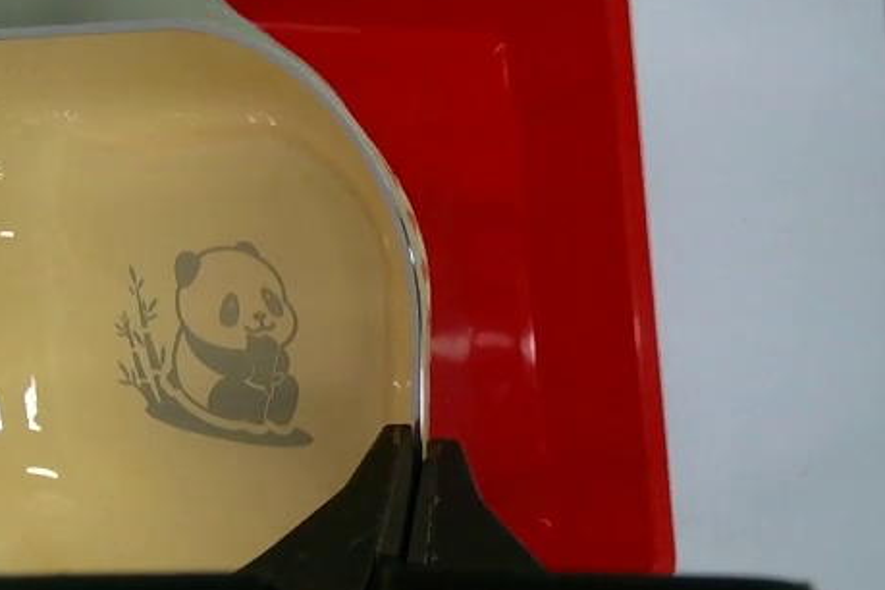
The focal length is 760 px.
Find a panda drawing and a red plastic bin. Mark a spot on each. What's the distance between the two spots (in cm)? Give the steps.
Panda drawing: pixel (232, 380), depth ≈ 16.5 cm
Red plastic bin: pixel (467, 37), depth ≈ 36.2 cm
Offset in the image plane ≈ 16.9 cm
Depth offset = 36.2 - 16.5 = 19.7 cm
Total distance = √(offset in the image plane² + depth offset²) = √(16.9² + 19.7²) = 26.0 cm
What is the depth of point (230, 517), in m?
0.169
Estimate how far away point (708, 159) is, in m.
0.448
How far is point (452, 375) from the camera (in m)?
0.369
